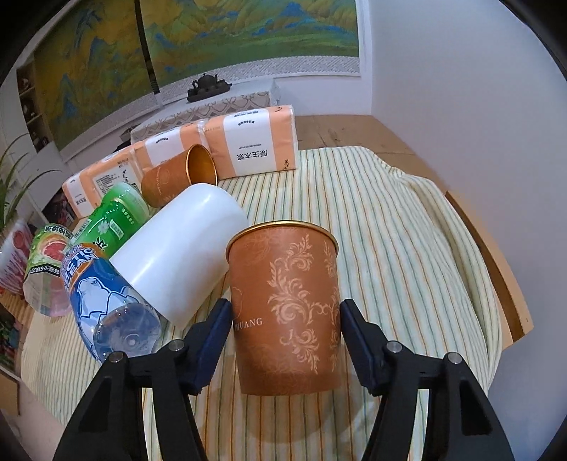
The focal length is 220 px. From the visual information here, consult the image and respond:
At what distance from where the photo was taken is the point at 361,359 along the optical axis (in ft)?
0.246

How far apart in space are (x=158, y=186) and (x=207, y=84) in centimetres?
103.4

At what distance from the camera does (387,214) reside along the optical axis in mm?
207

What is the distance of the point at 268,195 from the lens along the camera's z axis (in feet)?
0.806

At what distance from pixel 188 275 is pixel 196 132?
199 mm

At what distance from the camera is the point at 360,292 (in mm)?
155

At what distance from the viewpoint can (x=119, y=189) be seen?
0.640 feet

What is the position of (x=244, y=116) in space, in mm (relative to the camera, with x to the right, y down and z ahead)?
(-47, -153, 225)

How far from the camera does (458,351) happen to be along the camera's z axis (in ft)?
0.358

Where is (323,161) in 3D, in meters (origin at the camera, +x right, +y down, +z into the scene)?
(0.053, -0.116, 0.282)

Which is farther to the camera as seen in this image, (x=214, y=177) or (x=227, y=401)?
(x=214, y=177)

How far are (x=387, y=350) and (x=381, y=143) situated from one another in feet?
4.067

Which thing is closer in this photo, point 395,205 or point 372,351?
point 372,351

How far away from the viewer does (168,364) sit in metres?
0.060

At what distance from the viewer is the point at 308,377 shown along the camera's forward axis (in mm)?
82

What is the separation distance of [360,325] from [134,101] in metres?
1.969

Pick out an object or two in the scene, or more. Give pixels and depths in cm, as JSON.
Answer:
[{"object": "orange paper cup", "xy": [287, 305], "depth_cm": 9.5}, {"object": "white cup", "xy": [181, 248], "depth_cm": 12.3}, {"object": "green bottle", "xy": [113, 216], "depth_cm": 18.6}, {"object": "striped tablecloth", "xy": [390, 220], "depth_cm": 20.1}]

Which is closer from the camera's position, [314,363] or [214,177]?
[314,363]
